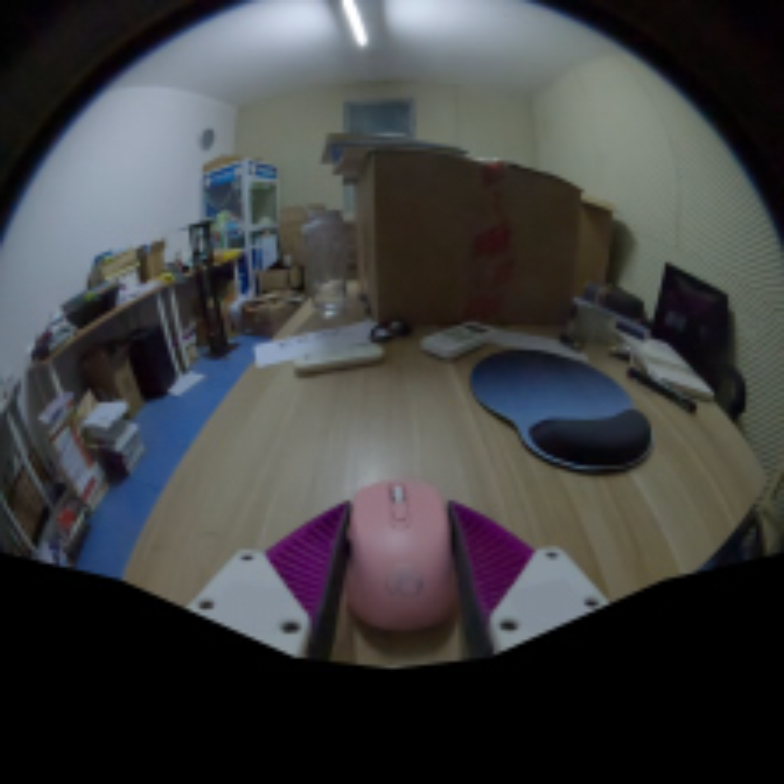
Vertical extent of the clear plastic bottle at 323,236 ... 19.2 centimetres
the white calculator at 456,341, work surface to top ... 1.8 centimetres
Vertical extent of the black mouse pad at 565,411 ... 2.3 centimetres
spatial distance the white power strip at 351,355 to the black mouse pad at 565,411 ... 27.5 centimetres
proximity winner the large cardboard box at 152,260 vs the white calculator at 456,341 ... the white calculator
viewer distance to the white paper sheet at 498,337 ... 49.7 centimetres
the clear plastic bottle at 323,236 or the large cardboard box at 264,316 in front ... the clear plastic bottle
